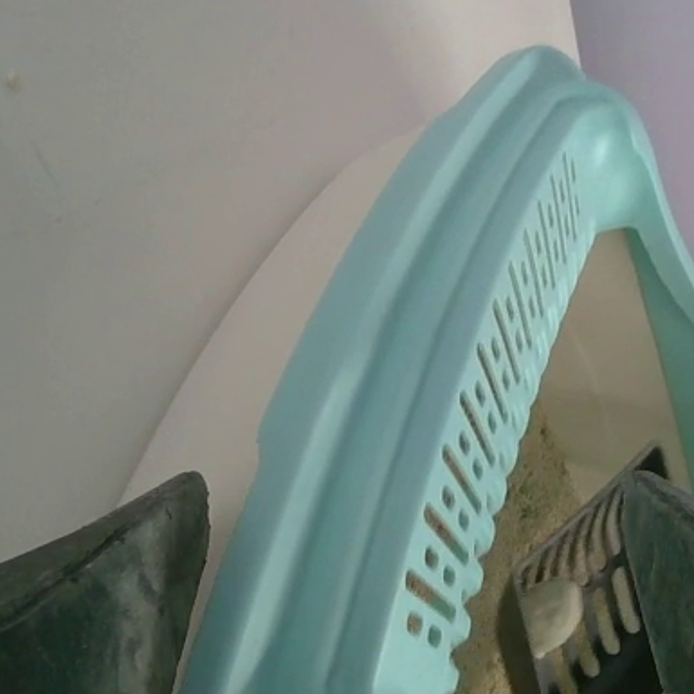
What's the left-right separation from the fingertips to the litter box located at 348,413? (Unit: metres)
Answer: From here, 0.014 metres left.
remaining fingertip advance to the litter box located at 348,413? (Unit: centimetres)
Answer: I'd say 1.2 centimetres.
